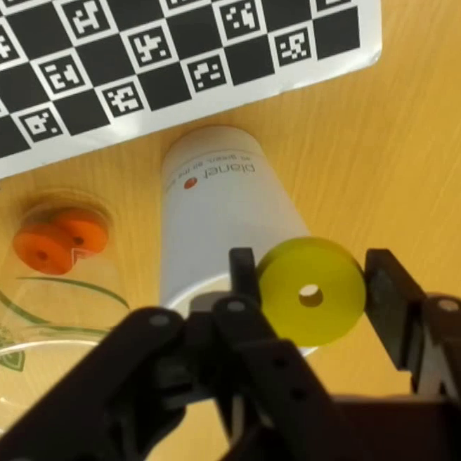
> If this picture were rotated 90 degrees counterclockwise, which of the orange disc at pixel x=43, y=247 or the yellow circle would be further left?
The orange disc.
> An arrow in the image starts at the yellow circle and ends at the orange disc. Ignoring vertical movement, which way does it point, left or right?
Left.
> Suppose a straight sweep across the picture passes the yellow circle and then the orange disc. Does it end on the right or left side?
Left.
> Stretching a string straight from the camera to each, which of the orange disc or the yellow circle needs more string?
The orange disc.
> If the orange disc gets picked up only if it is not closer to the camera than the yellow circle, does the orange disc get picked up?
Yes.
